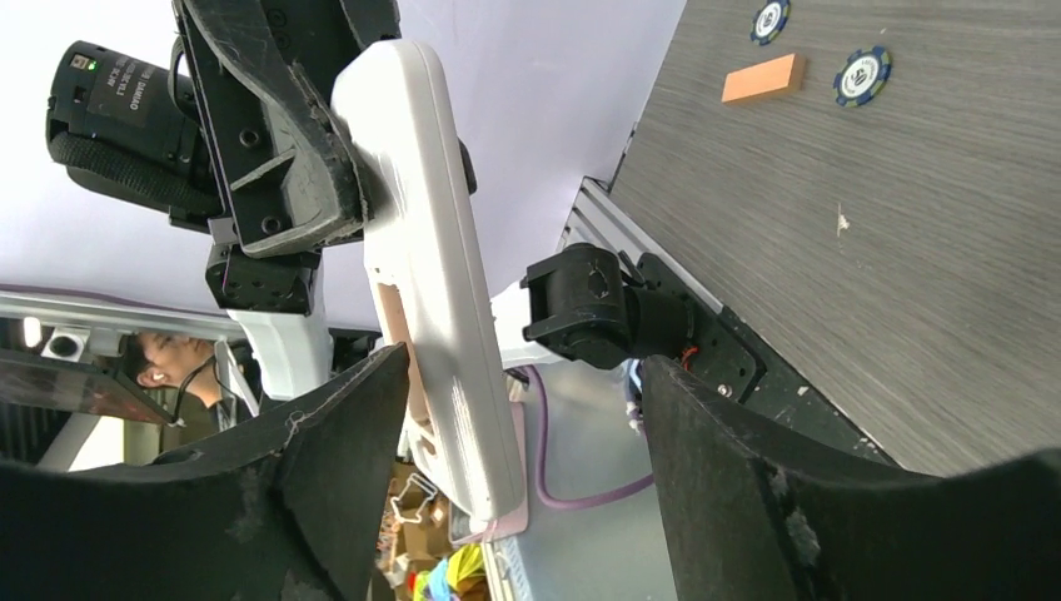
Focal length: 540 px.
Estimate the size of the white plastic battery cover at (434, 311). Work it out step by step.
Actual size ≈ 12.6 cm
Opposite edges: (378, 43), (478, 518)
Size in the image = √((478 − 378)² + (518 − 43)²) = 485 px
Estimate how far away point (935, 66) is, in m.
0.316
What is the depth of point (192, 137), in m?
0.247
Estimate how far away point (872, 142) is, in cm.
34.6
